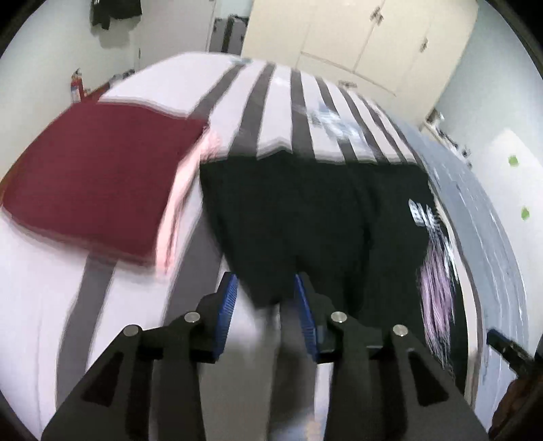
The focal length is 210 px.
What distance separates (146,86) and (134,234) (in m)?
0.47

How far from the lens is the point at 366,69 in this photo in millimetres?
1088

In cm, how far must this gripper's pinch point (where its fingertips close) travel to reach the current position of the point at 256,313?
6.4

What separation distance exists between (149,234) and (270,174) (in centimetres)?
15.4

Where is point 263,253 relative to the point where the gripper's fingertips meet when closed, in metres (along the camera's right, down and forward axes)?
(-0.004, -0.007, 0.068)

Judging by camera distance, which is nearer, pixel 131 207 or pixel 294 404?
pixel 294 404

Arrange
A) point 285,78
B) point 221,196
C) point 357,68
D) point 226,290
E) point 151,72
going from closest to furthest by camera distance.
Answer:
point 226,290 < point 221,196 < point 151,72 < point 285,78 < point 357,68

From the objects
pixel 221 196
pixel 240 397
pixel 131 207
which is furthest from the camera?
pixel 221 196

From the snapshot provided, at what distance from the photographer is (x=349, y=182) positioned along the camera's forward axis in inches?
11.02

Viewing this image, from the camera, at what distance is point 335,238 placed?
22.3 centimetres

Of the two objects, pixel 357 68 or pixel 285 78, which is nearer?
pixel 285 78

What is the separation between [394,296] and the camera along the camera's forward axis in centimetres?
20.2

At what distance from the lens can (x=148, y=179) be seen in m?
0.18

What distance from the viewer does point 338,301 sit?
0.621ft

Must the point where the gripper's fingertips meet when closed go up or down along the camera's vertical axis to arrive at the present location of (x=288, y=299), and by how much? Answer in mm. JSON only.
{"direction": "down", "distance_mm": 35}

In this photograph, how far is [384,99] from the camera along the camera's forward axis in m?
1.26

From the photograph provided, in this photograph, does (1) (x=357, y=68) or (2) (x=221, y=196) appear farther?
(1) (x=357, y=68)

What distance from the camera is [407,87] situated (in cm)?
111.5

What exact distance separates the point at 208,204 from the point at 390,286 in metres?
0.23

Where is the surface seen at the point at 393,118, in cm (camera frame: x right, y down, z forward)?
(55.7, -46.5, 72.6)

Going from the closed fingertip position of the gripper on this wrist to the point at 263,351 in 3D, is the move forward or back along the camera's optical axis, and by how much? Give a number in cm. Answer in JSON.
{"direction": "forward", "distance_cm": 2.7}

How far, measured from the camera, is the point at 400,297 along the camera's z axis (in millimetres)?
204

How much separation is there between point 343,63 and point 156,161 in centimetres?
152.9

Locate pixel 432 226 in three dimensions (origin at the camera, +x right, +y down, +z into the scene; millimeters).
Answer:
(305, 5, 303)

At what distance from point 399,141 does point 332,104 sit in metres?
0.25

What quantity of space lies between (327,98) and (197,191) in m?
0.57

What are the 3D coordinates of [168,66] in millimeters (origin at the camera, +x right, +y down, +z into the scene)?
(-330, -526, 499)
